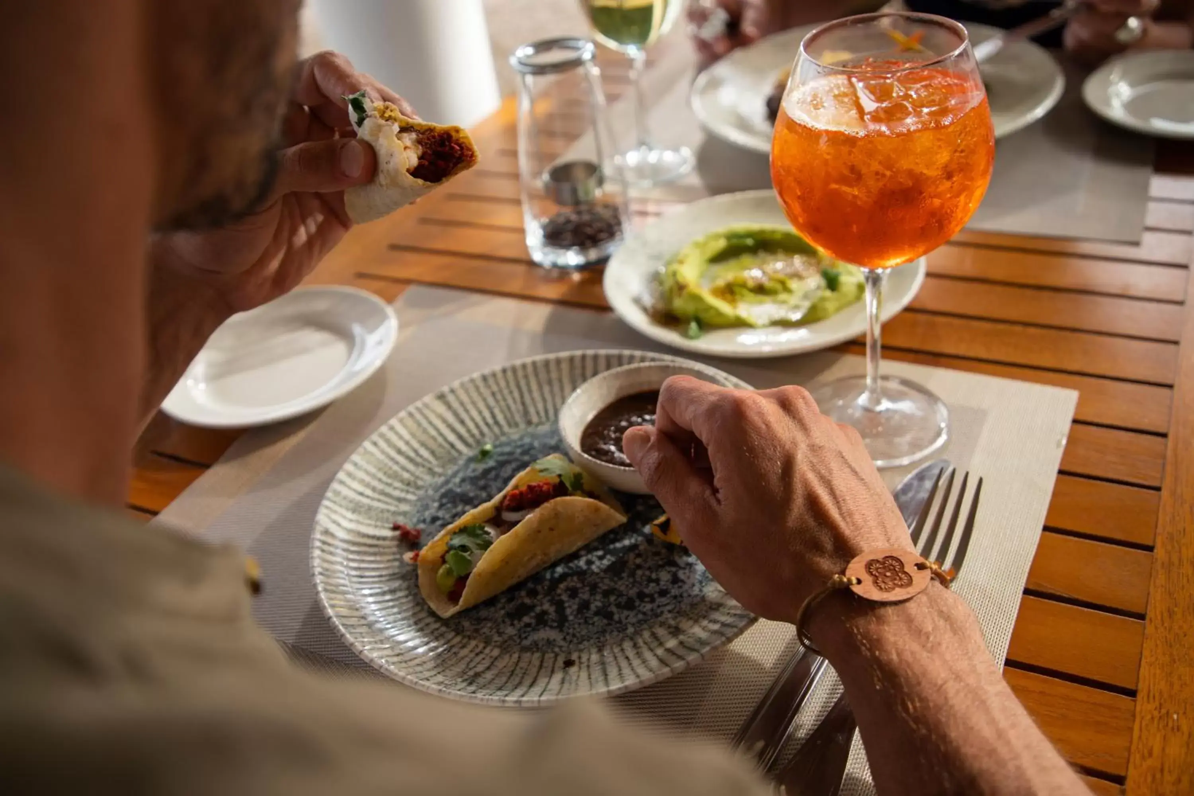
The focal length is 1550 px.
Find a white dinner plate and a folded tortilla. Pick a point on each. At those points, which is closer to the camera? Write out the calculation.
White dinner plate: at (771, 55), depth ≈ 119.8 cm
Folded tortilla: at (519, 539), depth ≈ 72.6 cm
Compare the depths: 72.6 < 119.8
Answer: folded tortilla
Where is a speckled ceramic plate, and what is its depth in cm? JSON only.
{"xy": [540, 616], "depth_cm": 71.6}
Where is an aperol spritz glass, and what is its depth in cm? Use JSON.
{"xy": [882, 185], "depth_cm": 75.6}
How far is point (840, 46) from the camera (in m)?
0.80
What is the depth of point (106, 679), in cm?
44.7
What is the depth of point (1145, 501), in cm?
75.1
